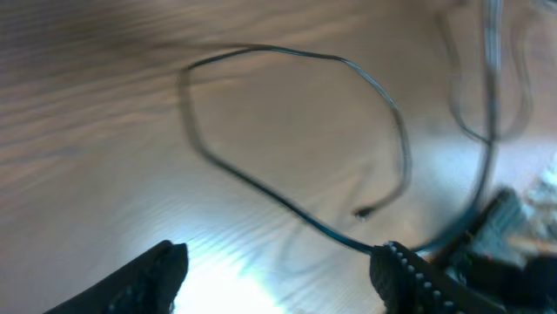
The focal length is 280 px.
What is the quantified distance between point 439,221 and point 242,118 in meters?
0.372

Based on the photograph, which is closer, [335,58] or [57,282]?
[57,282]

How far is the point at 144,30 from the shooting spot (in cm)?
28.3

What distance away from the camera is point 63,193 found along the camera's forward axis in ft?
0.821

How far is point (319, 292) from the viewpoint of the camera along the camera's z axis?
0.362 meters

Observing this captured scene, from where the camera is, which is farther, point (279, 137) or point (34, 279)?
point (279, 137)

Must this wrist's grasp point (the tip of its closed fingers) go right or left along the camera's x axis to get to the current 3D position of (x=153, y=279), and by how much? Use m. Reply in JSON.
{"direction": "left", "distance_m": 0.035}

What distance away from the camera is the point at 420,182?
44.9 cm

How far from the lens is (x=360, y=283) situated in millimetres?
391

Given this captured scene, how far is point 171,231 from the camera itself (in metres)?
0.288

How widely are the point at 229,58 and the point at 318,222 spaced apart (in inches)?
8.99

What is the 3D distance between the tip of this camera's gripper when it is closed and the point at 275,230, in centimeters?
24.8

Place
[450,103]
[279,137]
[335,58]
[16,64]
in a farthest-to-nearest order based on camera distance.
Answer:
[450,103], [335,58], [279,137], [16,64]

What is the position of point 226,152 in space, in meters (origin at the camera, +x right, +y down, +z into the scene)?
(-0.060, -0.006, 0.315)

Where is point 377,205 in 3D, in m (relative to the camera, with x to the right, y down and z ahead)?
(0.140, 0.069, 0.407)

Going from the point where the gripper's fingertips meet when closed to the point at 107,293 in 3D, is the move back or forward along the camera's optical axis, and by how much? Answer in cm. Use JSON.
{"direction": "back", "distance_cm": 3.4}

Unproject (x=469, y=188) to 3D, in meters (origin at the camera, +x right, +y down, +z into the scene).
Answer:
(0.339, 0.056, 0.502)

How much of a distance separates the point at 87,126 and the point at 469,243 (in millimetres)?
555

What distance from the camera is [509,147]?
0.563m

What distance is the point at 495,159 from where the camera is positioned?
0.541 meters

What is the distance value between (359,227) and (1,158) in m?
0.390

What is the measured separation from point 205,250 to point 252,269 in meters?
0.061

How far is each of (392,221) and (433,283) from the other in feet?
1.254

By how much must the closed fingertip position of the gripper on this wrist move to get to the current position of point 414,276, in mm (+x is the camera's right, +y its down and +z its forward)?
(37, -2, -21)

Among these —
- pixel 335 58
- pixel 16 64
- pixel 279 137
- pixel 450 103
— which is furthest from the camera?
pixel 450 103

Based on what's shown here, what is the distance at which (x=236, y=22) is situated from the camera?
12.77 inches

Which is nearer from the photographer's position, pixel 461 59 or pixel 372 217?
pixel 372 217
